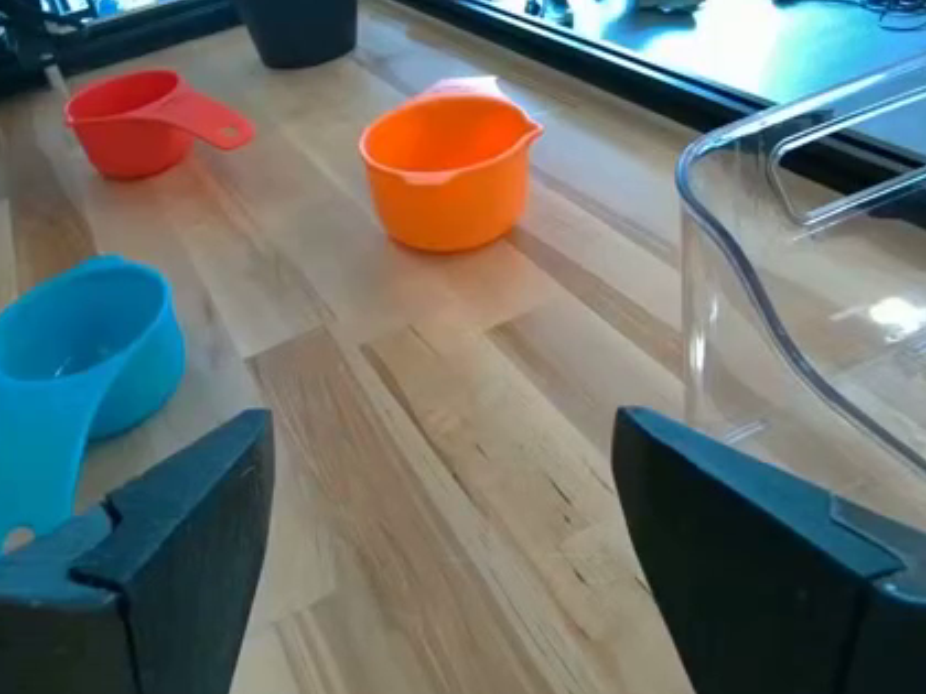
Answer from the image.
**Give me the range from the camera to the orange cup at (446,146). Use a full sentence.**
The picture puts the orange cup at (446,146) at a depth of 14.3 inches.

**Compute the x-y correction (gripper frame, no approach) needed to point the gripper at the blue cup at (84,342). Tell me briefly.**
It's 5.5 inches to the left and 2.5 inches down.

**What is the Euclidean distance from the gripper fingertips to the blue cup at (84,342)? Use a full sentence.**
The gap from the gripper tips to the blue cup at (84,342) is around 9.5 inches.

